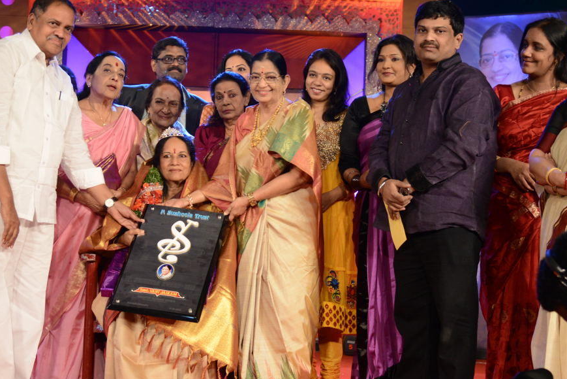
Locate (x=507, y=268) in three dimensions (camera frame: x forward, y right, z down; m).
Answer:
(4.23, 1.06, 0.37)

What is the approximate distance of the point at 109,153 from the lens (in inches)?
184

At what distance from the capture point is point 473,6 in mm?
8701

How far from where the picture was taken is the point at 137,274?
400cm

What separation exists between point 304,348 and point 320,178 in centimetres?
88

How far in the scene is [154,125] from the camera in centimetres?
502

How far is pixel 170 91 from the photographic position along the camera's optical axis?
4.94 metres

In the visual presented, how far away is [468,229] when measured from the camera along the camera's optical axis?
12.9ft

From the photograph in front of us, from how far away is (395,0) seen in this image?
28.1ft

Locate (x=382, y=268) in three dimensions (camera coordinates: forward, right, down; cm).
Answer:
(448, 50, 40)

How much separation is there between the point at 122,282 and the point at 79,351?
633 mm

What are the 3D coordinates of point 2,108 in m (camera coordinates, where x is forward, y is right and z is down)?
(3.85, -1.25, -0.36)

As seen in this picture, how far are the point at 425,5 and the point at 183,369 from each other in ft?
6.60

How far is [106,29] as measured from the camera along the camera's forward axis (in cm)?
860

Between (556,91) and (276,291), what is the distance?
1.64m

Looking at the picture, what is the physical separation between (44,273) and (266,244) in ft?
3.52

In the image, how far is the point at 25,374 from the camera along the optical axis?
12.9 ft

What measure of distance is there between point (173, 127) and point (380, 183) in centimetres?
116
